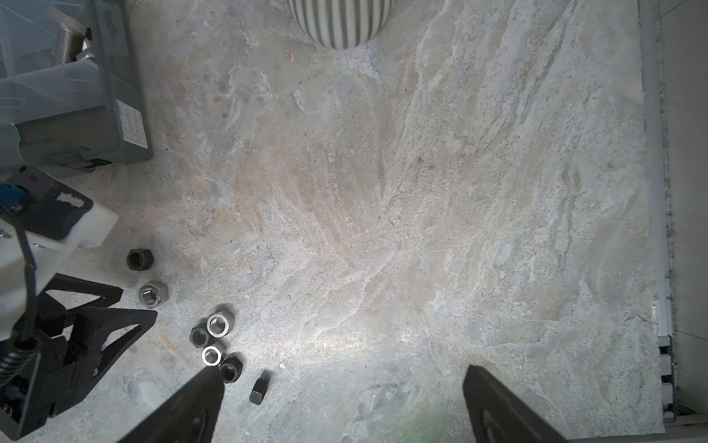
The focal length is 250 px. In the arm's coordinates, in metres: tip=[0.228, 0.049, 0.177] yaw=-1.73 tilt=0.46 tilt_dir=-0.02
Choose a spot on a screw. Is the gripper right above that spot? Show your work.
Screw: at (69, 41)
Where the gripper would land: (350, 288)
Error right in the picture ≈ -0.257 m
Error up in the picture ≈ 0.223 m
Picture right, in the arm's axes = (cos(yaw), sin(yaw)) = (cos(-1.73), sin(-1.73)) = (-0.159, -0.987)
Picture up, in the arm's axes = (-sin(yaw), cos(yaw)) = (0.987, -0.159)
Move = error right × picture right + error up × picture up = -0.257 × (-0.159, -0.987) + 0.223 × (0.987, -0.159) = (0.261, 0.218) m
Target = tip + move = (0.228, 0.049) + (0.261, 0.218) = (0.489, 0.267) m
Distance to move = √(0.261² + 0.218²) = 0.340 m
Lined up (within 0.02 m)? 0.340 ≥ 0.02, so no
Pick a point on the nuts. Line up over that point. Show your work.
Nuts: at (199, 337)
Where the gripper would land: (350, 288)
Error right in the picture ≈ -0.161 m
Error up in the picture ≈ -0.047 m
Picture right, in the arm's axes = (cos(yaw), sin(yaw)) = (cos(-1.73), sin(-1.73)) = (-0.159, -0.987)
Picture up, in the arm's axes = (-sin(yaw), cos(yaw)) = (0.987, -0.159)
Move = error right × picture right + error up × picture up = -0.161 × (-0.159, -0.987) + (-0.047) × (0.987, -0.159) = (-0.021, 0.166) m
Target = tip + move = (0.228, 0.049) + (-0.021, 0.166) = (0.207, 0.215) m
Distance to move = √((-0.021)² + 0.166²) = 0.167 m
Already lined up (within 0.02 m)? 0.167 ≥ 0.02, so no
